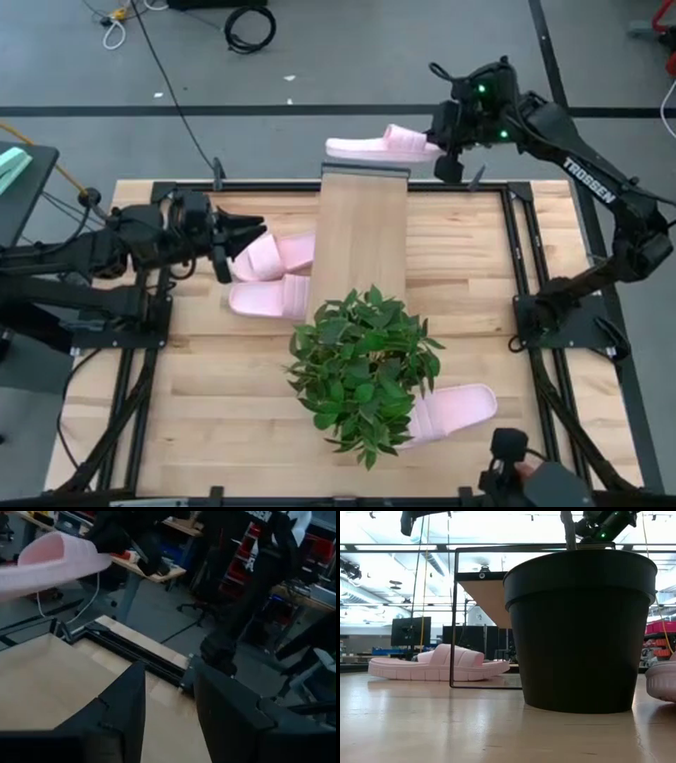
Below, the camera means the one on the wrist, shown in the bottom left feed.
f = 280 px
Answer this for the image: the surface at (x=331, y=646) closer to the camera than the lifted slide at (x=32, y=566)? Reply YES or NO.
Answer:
NO.
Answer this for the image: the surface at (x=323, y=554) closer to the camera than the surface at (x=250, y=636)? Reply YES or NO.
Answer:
NO.
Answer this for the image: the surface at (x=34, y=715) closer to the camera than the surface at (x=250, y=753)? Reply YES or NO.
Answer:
NO.
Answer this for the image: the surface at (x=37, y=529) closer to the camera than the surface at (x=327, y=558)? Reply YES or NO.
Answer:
YES.
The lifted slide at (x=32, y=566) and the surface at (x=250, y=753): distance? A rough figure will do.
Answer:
I get 0.3 m.
